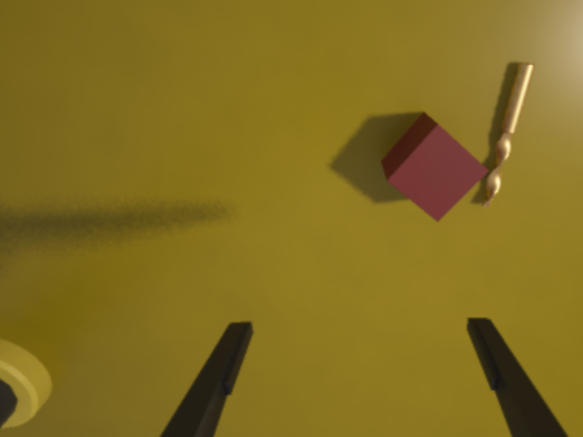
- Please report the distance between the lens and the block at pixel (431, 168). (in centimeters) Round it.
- Maybe 22 cm.
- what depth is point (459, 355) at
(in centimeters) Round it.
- Close to 32 cm.
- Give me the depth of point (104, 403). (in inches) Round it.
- Roughly 15 in from the viewpoint.
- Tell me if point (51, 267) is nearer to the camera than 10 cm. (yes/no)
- no
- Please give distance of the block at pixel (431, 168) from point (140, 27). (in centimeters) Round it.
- Just about 19 cm.
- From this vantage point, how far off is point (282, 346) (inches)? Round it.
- About 13 in.
